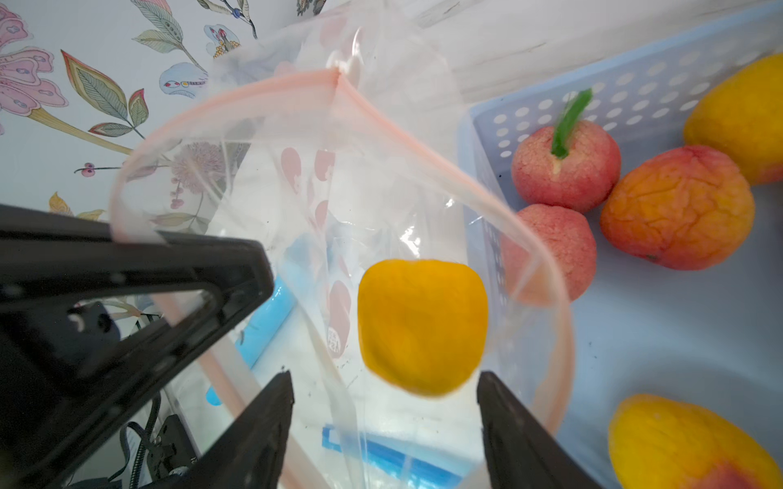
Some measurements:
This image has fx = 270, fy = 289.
Input: Looking through the wrist camera, on which side of the gripper would you not find the peach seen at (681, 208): left or right?
a: left
b: right
Output: a: left
Input: If the gripper swept sideways toward the peach, which of its sides, right or left, would the gripper reach last, as seen from the camera?
a: right
b: left
Output: a: right
